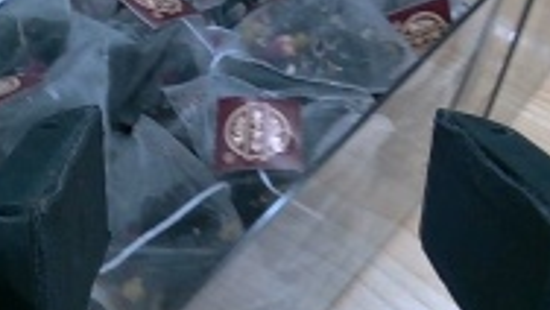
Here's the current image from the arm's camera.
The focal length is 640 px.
Q: How far apart, point to point, are the point at column 261, row 133 and the point at column 381, row 217?
(A) 1.3 inches (B) 2.0 inches (C) 3.1 inches
A: C
Q: depth of the point at column 153, row 65 relative to the point at column 507, row 276, how much more
(A) 3.1 inches (B) 6.0 inches
A: A
Q: Tell me how far into the scene the point at column 261, row 133 sits, measured from the camera.
(A) 5.8 inches (B) 34.4 inches (C) 19.0 inches (D) 10.5 inches
A: A
Q: Is it the case that the point at column 100, row 92 lies farther from the camera than the point at column 381, row 217?
(A) Yes (B) No
A: B
Q: So how far away from us is the point at column 285, row 74 in this picture?
(A) 12.9 inches (B) 6.4 inches
A: B
Q: So how far away from us is the point at column 519, row 174 in this picture?
(A) 3.3 inches (B) 1.2 inches (C) 0.8 inches (D) 2.0 inches
A: A
Q: In three-dimensional space, how far apart are the point at column 519, row 174 and the point at column 507, row 276?
A: 0.5 inches
Q: Not the pixel distance, the real one: how far is the point at column 153, row 65 from the point at column 100, row 92?
(A) 4.8 inches (B) 0.6 inches (C) 1.2 inches (D) 2.4 inches
A: B
